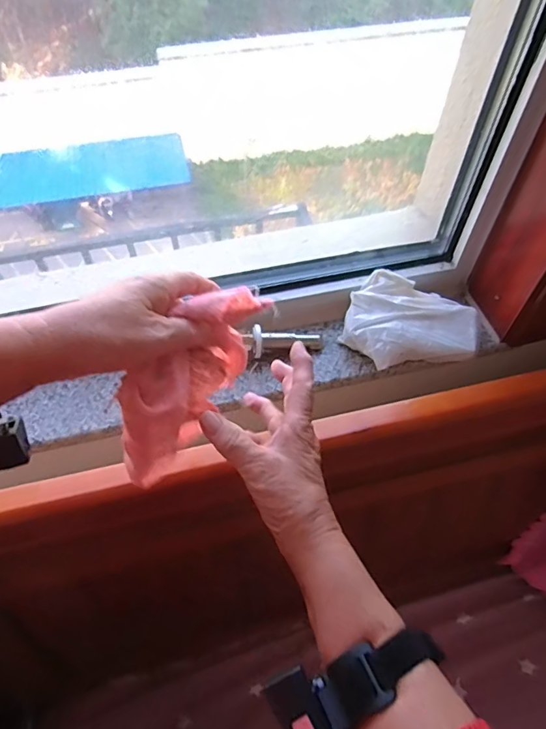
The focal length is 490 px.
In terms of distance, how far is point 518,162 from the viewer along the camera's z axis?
511 mm

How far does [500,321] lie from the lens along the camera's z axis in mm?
604

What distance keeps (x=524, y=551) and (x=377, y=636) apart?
0.632m

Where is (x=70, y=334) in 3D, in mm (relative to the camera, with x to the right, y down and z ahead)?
(-123, -18, 298)

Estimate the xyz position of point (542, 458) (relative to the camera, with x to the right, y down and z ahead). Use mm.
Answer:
(370, 128, 672)

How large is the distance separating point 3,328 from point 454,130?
63.9 centimetres

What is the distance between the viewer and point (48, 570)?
21.92 inches

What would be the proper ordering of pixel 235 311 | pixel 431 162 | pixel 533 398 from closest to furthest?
pixel 235 311 < pixel 533 398 < pixel 431 162

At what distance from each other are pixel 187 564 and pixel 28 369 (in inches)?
15.66

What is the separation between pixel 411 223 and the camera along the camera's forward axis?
77.7cm

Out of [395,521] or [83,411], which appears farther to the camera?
[395,521]

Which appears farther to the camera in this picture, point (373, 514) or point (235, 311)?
point (373, 514)

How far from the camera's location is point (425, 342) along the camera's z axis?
22.53 inches

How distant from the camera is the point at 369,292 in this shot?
0.602 m

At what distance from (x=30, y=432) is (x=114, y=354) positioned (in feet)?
0.961

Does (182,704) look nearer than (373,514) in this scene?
No

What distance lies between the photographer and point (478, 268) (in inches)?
24.89

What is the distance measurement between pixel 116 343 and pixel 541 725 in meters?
0.934

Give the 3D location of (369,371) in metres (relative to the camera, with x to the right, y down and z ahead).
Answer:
(0.117, 0.009, 0.594)

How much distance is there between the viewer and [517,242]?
1.831 ft

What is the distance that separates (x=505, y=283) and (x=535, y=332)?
0.233ft

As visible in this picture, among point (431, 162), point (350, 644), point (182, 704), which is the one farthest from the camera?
point (182, 704)

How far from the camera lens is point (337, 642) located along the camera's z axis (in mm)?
315
